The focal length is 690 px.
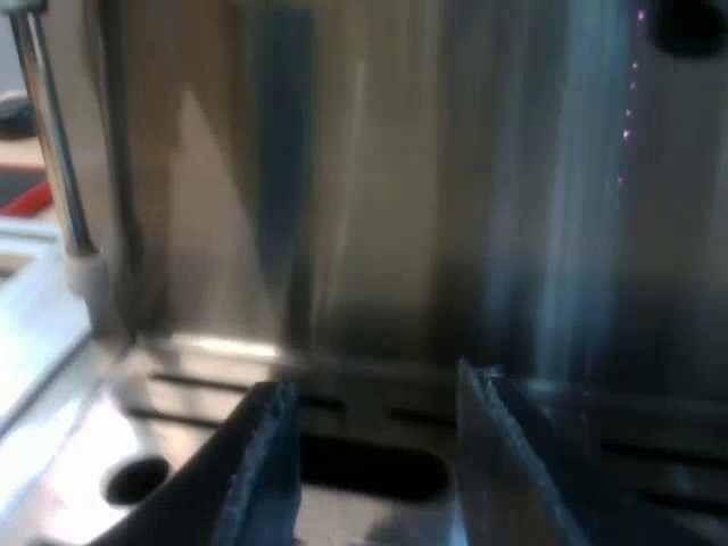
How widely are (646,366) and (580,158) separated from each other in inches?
2.65

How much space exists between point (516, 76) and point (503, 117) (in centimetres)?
1.1

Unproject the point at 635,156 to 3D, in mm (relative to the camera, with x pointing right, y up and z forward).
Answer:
(66, 33, 178)

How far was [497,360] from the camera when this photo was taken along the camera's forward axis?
0.712ft

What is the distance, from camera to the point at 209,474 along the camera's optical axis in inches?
3.54

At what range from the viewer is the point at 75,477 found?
0.632 feet

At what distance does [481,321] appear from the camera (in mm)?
212

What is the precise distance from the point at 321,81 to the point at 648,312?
0.111 m

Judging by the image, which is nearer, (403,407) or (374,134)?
(374,134)

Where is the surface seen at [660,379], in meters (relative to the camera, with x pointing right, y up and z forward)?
(0.084, -0.028, 0.206)

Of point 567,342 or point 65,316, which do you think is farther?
point 65,316

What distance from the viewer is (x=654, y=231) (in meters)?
0.185

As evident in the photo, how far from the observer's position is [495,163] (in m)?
0.187

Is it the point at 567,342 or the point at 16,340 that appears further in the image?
the point at 16,340

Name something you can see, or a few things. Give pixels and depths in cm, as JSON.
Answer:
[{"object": "wand", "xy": [52, 149], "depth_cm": 20.3}, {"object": "drip tray", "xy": [80, 454], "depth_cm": 20.0}]

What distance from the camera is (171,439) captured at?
203 mm

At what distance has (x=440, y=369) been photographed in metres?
0.223

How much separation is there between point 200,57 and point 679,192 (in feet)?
0.430
